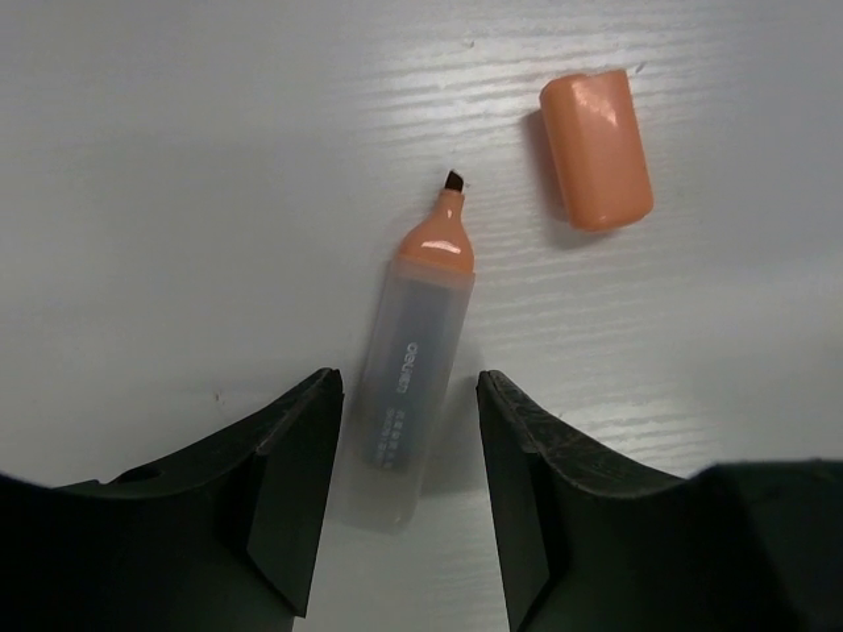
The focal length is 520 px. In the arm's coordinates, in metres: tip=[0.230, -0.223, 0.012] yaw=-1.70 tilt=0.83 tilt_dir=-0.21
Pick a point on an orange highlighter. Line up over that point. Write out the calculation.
Orange highlighter: pixel (431, 270)
Going straight down, the gripper lands at: (404, 379)
Gap right in the picture ≈ 0.007 m
Gap up in the picture ≈ 0.031 m
Picture right, in the arm's axes = (cos(yaw), sin(yaw)) = (cos(-1.70), sin(-1.70)) = (-0.129, -0.992)
Picture up, in the arm's axes = (-sin(yaw), cos(yaw)) = (0.992, -0.129)
Move = gap right × picture right + gap up × picture up = 0.007 × (-0.129, -0.992) + 0.031 × (0.992, -0.129) = (0.030, -0.011) m
Target = tip + move = (0.230, -0.223) + (0.030, -0.011) = (0.260, -0.234) m
Distance to move = √(0.030² + (-0.011)²) = 0.032 m
Lined up to begin with (within 0.02 m)? 0.032 ≥ 0.02, so no
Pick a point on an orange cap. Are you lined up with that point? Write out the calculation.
Orange cap: pixel (586, 108)
Going straight down, the gripper lands at: (404, 379)
Gap right in the picture ≈ 0.046 m
Gap up in the picture ≈ 0.073 m
Picture right, in the arm's axes = (cos(yaw), sin(yaw)) = (cos(-1.70), sin(-1.70)) = (-0.129, -0.992)
Picture up, in the arm's axes = (-sin(yaw), cos(yaw)) = (0.992, -0.129)
Move = gap right × picture right + gap up × picture up = 0.046 × (-0.129, -0.992) + 0.073 × (0.992, -0.129) = (0.066, -0.055) m
Target = tip + move = (0.230, -0.223) + (0.066, -0.055) = (0.296, -0.278) m
Distance to move = √(0.066² + (-0.055)²) = 0.086 m
Lined up (within 0.02 m)? 0.086 ≥ 0.02, so no
